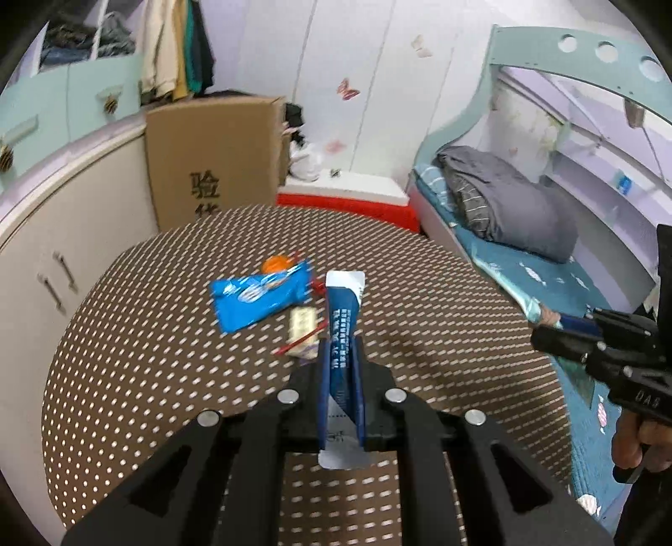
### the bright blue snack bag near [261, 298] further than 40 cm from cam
no

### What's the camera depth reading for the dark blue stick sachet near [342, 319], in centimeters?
13.0

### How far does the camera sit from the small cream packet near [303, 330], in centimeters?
22.7

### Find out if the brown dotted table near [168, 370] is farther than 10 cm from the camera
yes

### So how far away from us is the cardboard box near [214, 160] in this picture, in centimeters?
67.6

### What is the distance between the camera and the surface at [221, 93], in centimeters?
89.3

